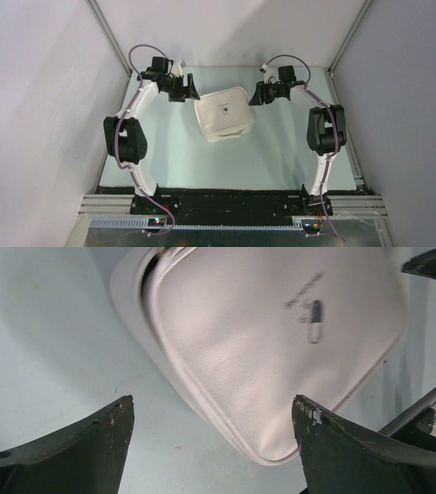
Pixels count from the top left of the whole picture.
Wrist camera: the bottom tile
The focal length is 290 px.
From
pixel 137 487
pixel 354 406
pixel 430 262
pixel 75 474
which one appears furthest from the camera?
pixel 354 406

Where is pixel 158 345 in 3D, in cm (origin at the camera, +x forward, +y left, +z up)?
(20.3, 4.3, 1.8)

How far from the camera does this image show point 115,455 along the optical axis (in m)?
0.119

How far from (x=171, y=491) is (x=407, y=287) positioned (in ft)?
1.668

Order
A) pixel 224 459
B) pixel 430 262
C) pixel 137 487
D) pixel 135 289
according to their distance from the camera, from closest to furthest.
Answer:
1. pixel 135 289
2. pixel 430 262
3. pixel 137 487
4. pixel 224 459

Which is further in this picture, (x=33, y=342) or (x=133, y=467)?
(x=133, y=467)

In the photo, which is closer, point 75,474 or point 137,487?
point 75,474

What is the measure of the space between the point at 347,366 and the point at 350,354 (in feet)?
0.041

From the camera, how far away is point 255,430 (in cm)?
26.1

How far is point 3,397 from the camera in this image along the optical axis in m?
0.235

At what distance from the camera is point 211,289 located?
0.672 ft

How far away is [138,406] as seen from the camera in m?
0.298

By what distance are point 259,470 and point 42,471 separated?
0.383 m

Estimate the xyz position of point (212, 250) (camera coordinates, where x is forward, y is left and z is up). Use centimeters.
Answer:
(19.7, 0.4, 8.4)

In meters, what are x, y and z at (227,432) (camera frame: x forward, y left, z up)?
(0.249, -0.008, -0.054)

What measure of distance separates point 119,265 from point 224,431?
0.573 feet

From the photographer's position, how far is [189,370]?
213mm

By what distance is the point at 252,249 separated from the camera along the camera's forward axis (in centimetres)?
21.3

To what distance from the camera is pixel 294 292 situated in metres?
0.244

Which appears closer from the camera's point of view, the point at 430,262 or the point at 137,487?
the point at 430,262

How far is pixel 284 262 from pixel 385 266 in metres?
0.142

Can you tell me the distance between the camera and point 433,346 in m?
0.595

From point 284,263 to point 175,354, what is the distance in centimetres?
11.7
